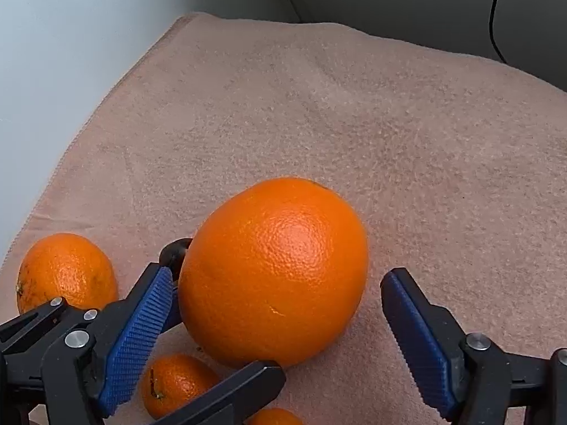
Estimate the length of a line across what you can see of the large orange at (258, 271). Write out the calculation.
Real size ≈ 6.4 cm
Endpoints: (180, 272), (366, 270)
Apparent size = √((366 − 180)² + (272 − 270)²) = 186 px
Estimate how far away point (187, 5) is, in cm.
31.2
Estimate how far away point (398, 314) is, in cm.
9.5
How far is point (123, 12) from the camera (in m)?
0.26
